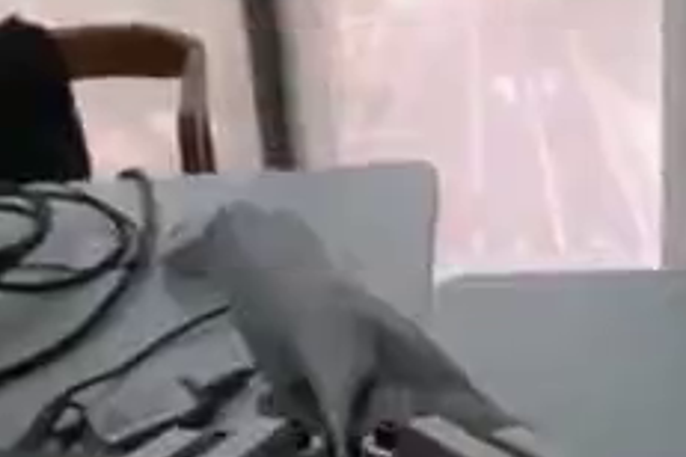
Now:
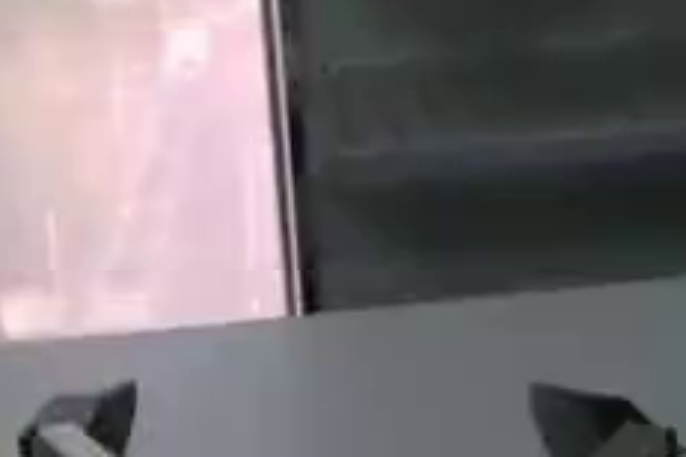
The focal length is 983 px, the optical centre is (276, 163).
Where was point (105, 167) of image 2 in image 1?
[482, 92]
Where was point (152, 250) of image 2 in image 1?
[525, 178]
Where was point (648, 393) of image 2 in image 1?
out of view
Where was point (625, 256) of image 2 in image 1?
out of view
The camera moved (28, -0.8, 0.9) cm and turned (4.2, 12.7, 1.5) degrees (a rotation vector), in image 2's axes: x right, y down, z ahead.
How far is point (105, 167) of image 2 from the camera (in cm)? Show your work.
In image 1: (482, 92)
Lens distortion: small
Without the rotation = (482, 92) rotated by (-4.2, -12.7, -1.5) degrees = (260, 163)
Parallax in x = 260 - 105 = 155 px
Pixels from centre = 260 - 276 = -16 px
Depth = (focal length × move right - pixels from centre × move ahead) / parallax = (983 × 28 - (-16) × 0.9) / 155 = (27524 - (-14.4)) / 155 = 27538.4 / 155 = 177.7 cm
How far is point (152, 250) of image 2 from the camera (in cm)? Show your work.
In image 1: (525, 178)
Lens distortion: small
Without the rotation = (525, 178) rotated by (-4.2, -12.7, -1.5) degrees = (304, 245)
Parallax in x = 304 - 152 = 152 px
Pixels from centre = 304 - 276 = 28 px
Depth = (focal length × move right - pixels from centre × move ahead) / parallax = (983 × 28 - 28 × 0.9) / 152 = (27524 - 25.2) / 152 = 27498.8 / 152 = 180.9 cm
